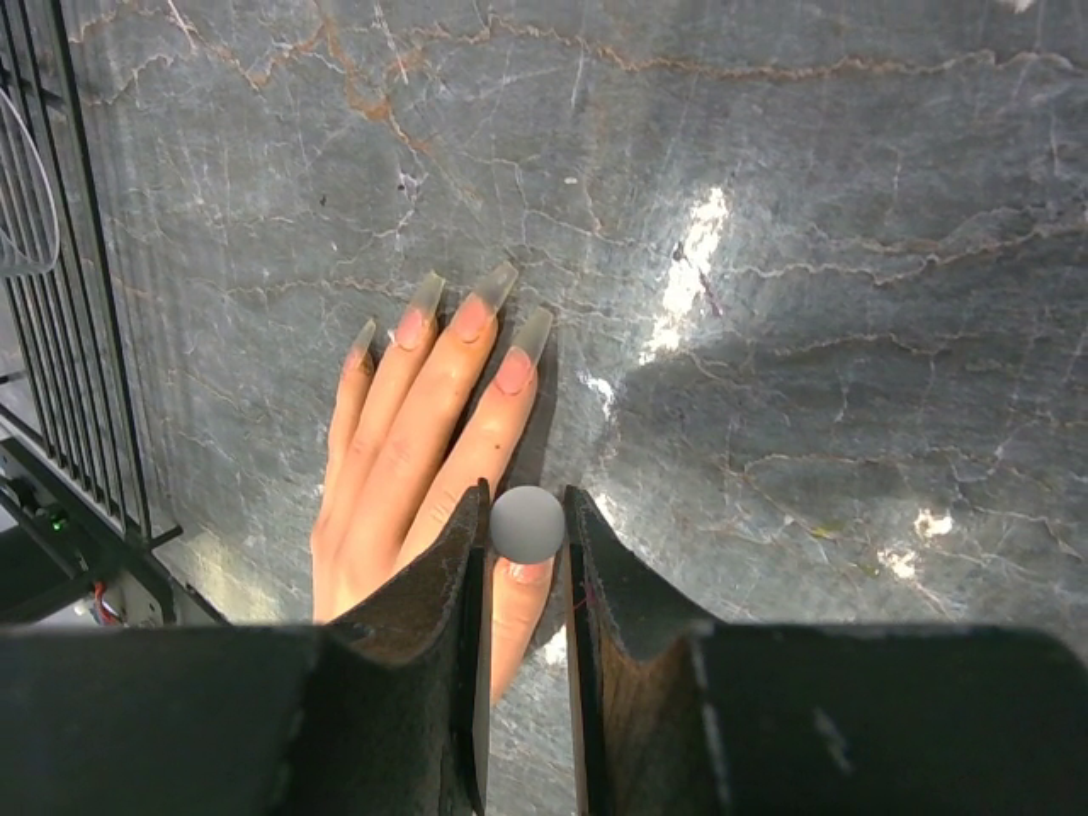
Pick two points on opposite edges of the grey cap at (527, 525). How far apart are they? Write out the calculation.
Actual span ≈ 1.5 cm
Edge pixels: (527, 487), (527, 563)
Span in pixels = 563 - 487 = 76 px
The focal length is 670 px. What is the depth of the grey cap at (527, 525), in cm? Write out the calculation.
Distance from the camera = focal length × actual span / span in pixels = 670 × 1.5 / 76 = 13.2 cm
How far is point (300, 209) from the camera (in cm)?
20.3
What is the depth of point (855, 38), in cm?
10.9
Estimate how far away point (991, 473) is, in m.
0.122
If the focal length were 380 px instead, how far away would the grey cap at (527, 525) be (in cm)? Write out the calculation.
Distance from the camera = focal length × actual span / span in pixels = 380 × 1.5 / 76 = 7.5 cm
